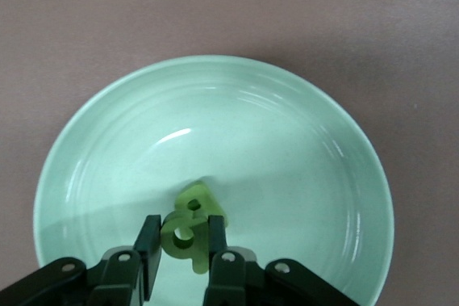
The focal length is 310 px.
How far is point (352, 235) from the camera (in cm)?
18.3
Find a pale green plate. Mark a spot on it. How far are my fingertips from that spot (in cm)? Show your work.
Where the fingertips would meet: at (183, 245), depth: about 16.4 cm
Pale green plate: at (293, 171), depth: about 18.9 cm
Ahead = object depth - fingertip depth = 18.9 - 16.4 = 2.5 cm
Right of the fingertips: about 6.5 cm
Down from the fingertips: about -3.5 cm
Straight-line distance = sqrt(ahead^2 + right^2 + down^2) = sqrt(2.5^2 + 6.5^2 + (-3.5)^2) = 7.8 cm
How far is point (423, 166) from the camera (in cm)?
18.9
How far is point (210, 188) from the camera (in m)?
0.193
